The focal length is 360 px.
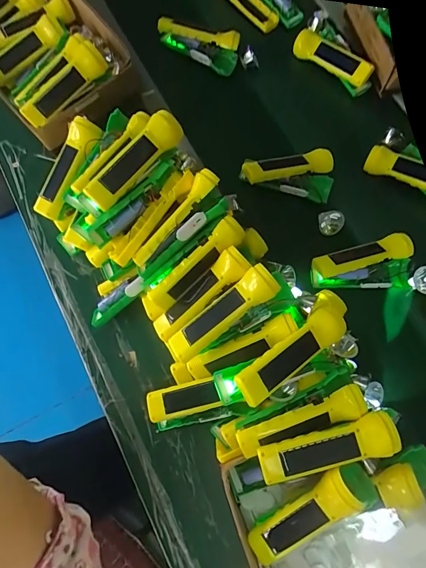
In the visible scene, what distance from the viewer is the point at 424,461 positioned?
450 millimetres

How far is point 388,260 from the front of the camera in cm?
62.6

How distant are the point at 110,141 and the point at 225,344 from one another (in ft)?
1.235

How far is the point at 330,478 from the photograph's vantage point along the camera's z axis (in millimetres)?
432

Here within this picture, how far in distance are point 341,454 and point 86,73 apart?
0.839 metres

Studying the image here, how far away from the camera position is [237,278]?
1.650 feet

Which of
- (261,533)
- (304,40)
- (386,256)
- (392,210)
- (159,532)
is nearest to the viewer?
(261,533)

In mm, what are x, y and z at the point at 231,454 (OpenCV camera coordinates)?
(26, 237, 503)

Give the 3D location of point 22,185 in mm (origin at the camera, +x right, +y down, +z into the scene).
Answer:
(-369, -190, 701)

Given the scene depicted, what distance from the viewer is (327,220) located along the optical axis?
66.7 centimetres

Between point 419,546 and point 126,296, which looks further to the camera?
point 126,296

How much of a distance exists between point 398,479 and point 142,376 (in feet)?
1.255

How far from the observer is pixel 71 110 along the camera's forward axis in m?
0.694

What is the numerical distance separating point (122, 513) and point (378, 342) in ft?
1.987

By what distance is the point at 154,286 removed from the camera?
52.7cm

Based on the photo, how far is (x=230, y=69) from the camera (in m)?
0.862

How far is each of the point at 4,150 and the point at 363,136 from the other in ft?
2.527

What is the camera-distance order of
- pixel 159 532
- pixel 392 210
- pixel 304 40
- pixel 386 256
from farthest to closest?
pixel 304 40 > pixel 392 210 > pixel 386 256 > pixel 159 532

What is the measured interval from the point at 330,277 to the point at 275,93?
1.890 ft

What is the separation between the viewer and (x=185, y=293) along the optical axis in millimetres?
539

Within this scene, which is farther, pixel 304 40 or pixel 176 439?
pixel 304 40

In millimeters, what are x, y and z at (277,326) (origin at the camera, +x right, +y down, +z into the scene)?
(88, 58, 492)

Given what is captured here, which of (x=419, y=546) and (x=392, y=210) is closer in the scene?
(x=419, y=546)
